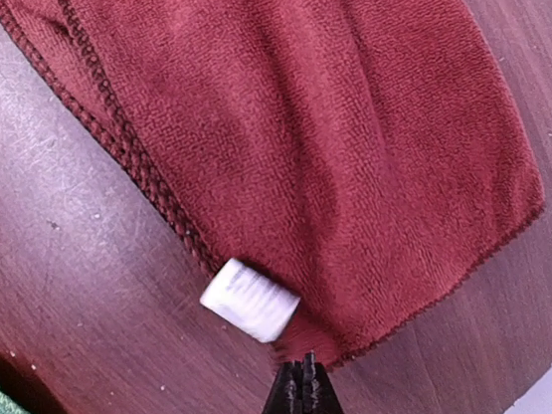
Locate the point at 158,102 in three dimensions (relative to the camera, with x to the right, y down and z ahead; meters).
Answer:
(-0.035, -0.031, 0.094)

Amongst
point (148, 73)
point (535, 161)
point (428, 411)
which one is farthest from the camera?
point (428, 411)

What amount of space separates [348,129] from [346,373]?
0.330 feet

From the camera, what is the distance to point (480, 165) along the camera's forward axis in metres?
0.11

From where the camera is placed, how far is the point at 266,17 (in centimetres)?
9.3

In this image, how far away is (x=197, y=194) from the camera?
0.332ft

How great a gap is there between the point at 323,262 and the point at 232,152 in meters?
0.05

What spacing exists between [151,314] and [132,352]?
0.070ft

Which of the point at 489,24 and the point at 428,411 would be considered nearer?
the point at 489,24

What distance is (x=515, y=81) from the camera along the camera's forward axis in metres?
0.11

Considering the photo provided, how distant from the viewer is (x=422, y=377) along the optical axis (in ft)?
0.45

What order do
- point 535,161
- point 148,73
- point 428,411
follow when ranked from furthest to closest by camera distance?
point 428,411, point 535,161, point 148,73

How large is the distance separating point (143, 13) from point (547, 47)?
6.85 inches

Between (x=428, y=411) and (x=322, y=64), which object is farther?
(x=428, y=411)

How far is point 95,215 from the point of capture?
0.11m

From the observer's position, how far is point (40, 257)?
0.348 ft

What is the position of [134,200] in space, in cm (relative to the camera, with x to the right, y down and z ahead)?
(-4.7, -0.2, 10.7)

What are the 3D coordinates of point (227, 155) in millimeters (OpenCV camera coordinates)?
(-14, -15, 99)

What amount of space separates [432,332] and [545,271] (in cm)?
7.5

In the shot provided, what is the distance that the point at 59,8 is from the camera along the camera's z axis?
3.39 inches

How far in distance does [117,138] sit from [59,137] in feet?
0.09

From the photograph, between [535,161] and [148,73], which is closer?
[148,73]

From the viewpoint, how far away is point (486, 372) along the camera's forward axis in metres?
0.14
